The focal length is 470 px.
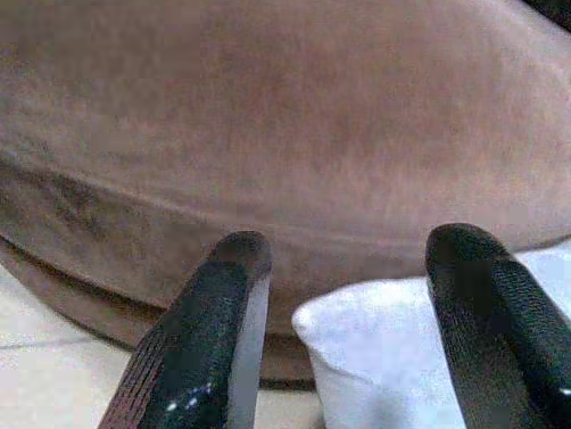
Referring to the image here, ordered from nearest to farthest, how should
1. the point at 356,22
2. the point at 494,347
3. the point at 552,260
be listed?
the point at 494,347 < the point at 552,260 < the point at 356,22

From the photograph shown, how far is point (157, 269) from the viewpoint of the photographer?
31.4 centimetres

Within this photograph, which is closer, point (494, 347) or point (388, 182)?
point (494, 347)

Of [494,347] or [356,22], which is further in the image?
[356,22]

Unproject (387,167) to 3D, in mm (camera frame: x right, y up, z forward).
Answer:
(57, 26, 256)

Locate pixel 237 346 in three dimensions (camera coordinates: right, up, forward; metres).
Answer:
(-0.007, -0.018, 0.064)

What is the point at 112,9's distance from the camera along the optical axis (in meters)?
0.275

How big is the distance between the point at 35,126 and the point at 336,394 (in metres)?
0.216

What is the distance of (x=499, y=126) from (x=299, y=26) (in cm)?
13.9

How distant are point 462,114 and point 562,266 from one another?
10.5cm

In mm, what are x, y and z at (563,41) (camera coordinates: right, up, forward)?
(229, 143, 364)

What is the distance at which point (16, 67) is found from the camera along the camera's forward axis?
26.2cm

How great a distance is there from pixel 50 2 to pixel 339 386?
27.1cm

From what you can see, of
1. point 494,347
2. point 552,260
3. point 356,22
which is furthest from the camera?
point 356,22

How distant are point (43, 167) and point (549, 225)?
29.9 cm

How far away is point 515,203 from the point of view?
0.879ft

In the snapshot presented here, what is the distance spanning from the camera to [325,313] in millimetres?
224

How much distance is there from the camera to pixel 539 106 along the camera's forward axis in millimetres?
296

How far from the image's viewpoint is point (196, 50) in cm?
26.8

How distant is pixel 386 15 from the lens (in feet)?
1.012

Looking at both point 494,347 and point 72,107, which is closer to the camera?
point 494,347

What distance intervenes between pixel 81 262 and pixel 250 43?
201mm

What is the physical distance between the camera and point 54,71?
261mm
